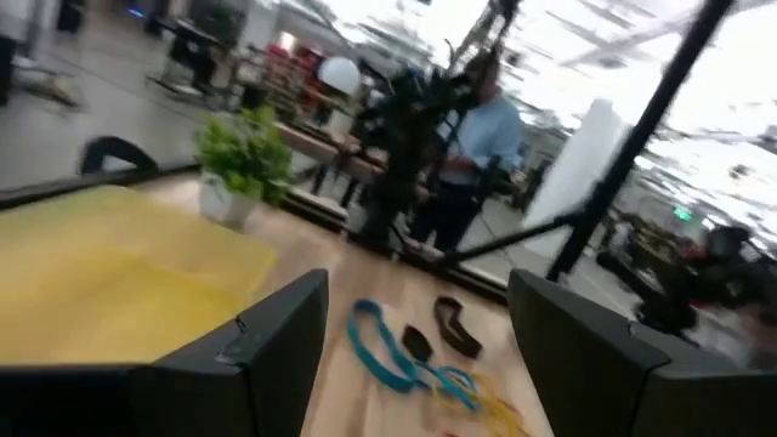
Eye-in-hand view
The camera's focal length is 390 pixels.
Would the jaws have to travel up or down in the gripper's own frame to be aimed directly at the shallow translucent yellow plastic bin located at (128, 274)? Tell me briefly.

The gripper should go down.

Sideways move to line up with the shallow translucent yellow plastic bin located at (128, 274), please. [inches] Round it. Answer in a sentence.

Taken left-right from the claw, the shallow translucent yellow plastic bin located at (128, 274) is located 11 in left.

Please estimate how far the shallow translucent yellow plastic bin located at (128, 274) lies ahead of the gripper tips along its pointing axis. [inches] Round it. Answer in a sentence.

Projected onto the approach axis, the distance from the fingertips to the shallow translucent yellow plastic bin located at (128, 274) comes to 10 in.

